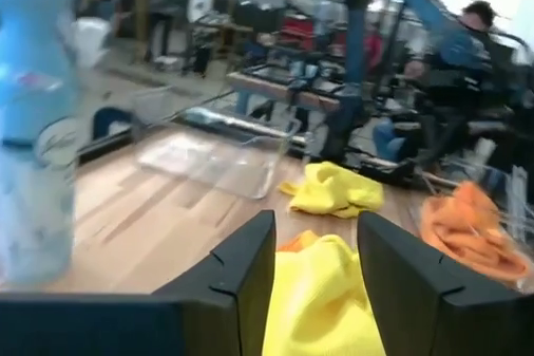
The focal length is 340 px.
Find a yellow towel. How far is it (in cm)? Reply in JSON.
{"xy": [337, 192], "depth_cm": 54.4}
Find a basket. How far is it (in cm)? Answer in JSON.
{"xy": [204, 145], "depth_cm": 69.5}
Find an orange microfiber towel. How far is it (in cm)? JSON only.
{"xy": [461, 229], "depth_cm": 49.3}
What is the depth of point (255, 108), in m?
2.051
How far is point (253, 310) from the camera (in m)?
0.071
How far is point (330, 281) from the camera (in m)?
0.278
